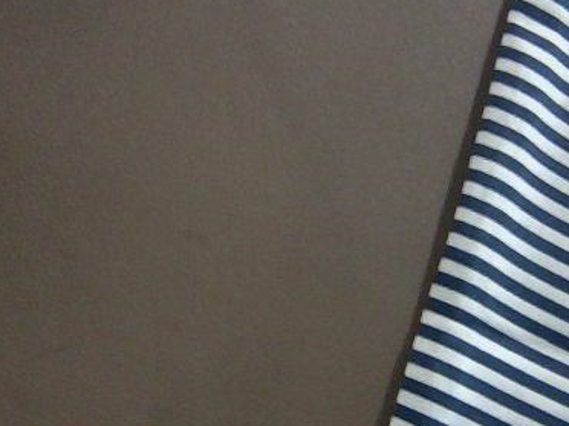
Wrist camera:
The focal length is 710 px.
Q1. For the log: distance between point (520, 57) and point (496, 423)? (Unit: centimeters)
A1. 8.8 centimeters

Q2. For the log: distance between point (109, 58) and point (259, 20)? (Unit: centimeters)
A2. 3.5 centimeters

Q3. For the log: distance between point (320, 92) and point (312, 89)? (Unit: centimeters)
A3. 0.2 centimeters

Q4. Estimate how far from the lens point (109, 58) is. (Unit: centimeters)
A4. 16.3 centimeters

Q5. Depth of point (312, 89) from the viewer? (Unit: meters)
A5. 0.166 meters

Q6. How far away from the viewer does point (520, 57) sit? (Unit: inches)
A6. 6.7 inches

